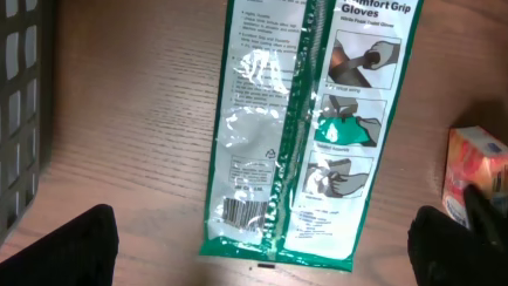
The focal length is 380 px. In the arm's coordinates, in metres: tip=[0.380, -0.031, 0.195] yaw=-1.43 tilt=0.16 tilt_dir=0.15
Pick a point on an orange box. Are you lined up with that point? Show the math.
Orange box: at (482, 161)
Spot straight below the gripper: (259, 62)
Offset right in the picture ≈ 0.154 m
Offset up in the picture ≈ -0.059 m
Picture right, in the arm's axes = (cos(yaw), sin(yaw)) = (cos(-1.43), sin(-1.43)) = (0.140, -0.990)
Picture up, in the arm's axes = (-sin(yaw), cos(yaw)) = (0.990, 0.140)
Move = offset right × picture right + offset up × picture up = 0.154 × (0.140, -0.990) + (-0.059) × (0.990, 0.140) = (-0.037, -0.161) m
New position = tip + move = (0.380, -0.031) + (-0.037, -0.161) = (0.343, -0.192) m
Distance to move = √((-0.037)² + (-0.161)²) = 0.165 m
Lined up (within 0.02 m)? 0.165 ≥ 0.02, so no
